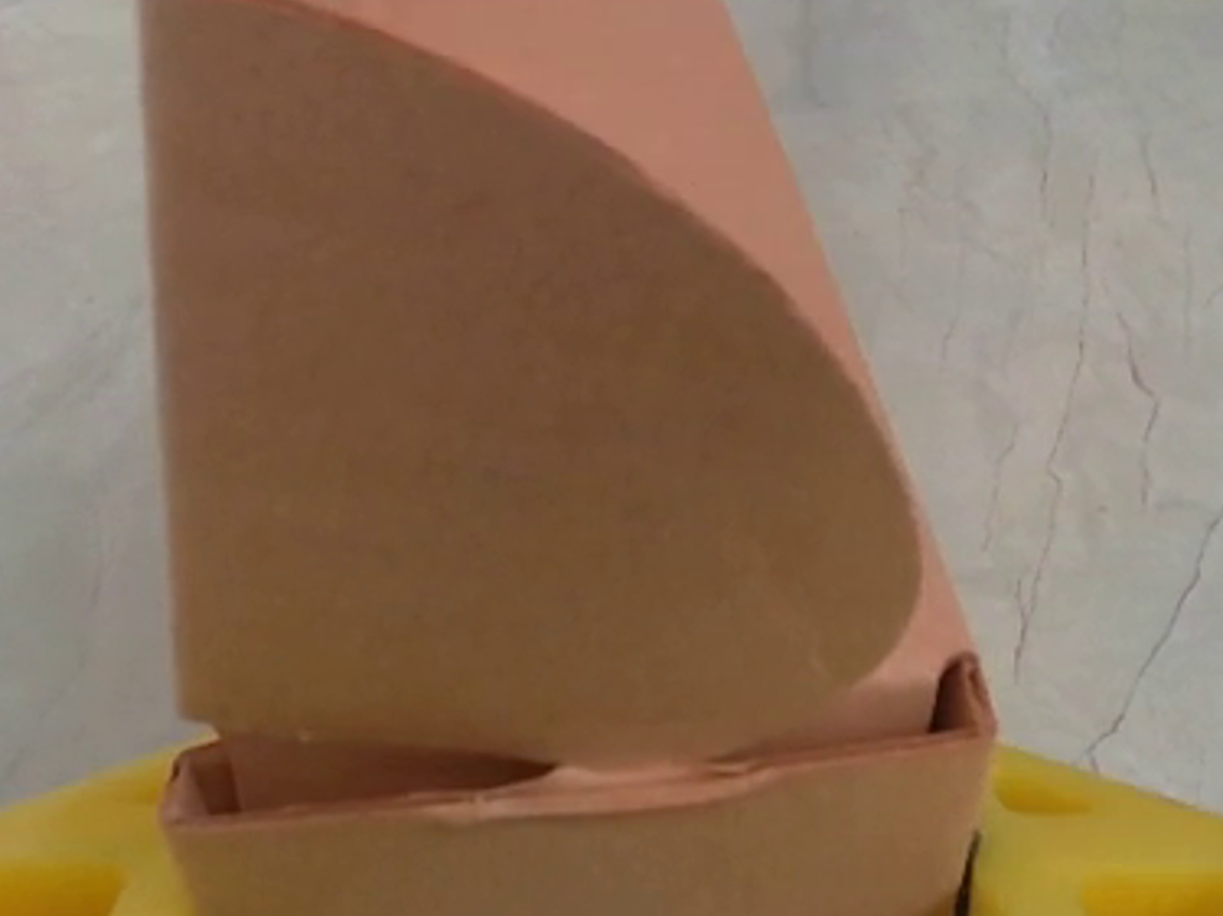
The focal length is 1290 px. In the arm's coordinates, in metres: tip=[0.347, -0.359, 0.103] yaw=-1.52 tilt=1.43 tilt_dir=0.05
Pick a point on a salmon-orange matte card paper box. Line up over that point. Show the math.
Salmon-orange matte card paper box: pixel (582, 673)
Spot straight below the gripper: below the image
Gap right in the image ~ 0.000 m
Gap up in the image ~ -0.019 m, after correcting for the viewing angle (in raw pixels, the point is above the landing spot)
Image right, in the arm's axes = (cos(yaw), sin(yaw)) = (cos(-1.52), sin(-1.52)) = (0.051, -0.999)
Image up, in the arm's axes = (-sin(yaw), cos(yaw)) = (0.999, 0.051)
Move = gap right * image right + gap up * image up = 0.000 * (0.051, -0.999) + (-0.019) * (0.999, 0.051) = (-0.019, -0.001) m
New position = tip + move = (0.347, -0.359) + (-0.019, -0.001) = (0.328, -0.360) m
Length of the move = sqrt((-0.019)**2 + (-0.001)**2) = 0.019 m
Lined up before the move (within 0.02 m)? 0.019 < 0.02, so yes
